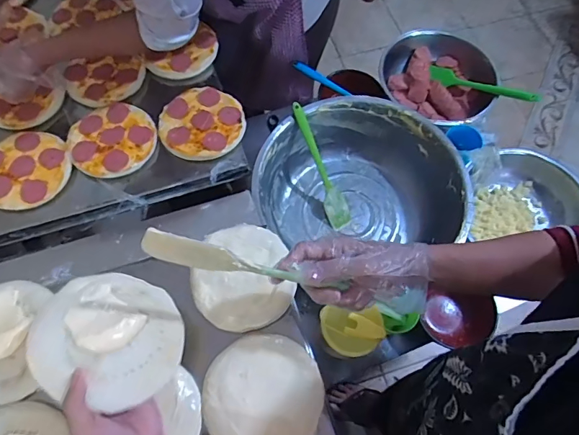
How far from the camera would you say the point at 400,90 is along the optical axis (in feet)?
3.268

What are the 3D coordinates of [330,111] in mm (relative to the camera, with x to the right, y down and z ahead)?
(83, -211, 842)

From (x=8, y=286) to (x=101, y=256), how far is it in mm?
121

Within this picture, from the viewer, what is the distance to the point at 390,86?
98.7 centimetres

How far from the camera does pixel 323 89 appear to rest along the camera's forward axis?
0.935m

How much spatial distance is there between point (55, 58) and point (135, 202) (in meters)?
0.262

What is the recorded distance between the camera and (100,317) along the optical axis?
45.5cm

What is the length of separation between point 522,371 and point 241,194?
0.462 m

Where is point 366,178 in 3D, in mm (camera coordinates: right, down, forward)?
(170, -84, 923)

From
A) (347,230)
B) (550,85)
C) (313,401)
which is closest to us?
(313,401)

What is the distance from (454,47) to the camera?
3.301 ft

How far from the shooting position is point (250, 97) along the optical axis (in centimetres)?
111.6

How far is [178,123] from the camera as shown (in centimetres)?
75.6

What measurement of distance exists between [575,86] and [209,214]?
1.787 meters

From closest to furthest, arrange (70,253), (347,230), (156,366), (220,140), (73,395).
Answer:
(73,395), (156,366), (70,253), (220,140), (347,230)

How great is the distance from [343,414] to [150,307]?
0.933 metres

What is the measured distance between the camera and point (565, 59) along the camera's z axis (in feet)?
5.939

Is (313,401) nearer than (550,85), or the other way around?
(313,401)

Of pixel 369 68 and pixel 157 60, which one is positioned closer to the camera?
pixel 157 60

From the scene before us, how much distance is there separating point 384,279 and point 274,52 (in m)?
0.673

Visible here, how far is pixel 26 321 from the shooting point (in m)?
0.543

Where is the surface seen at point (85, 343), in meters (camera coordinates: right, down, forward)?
(-0.210, 0.129, 0.434)
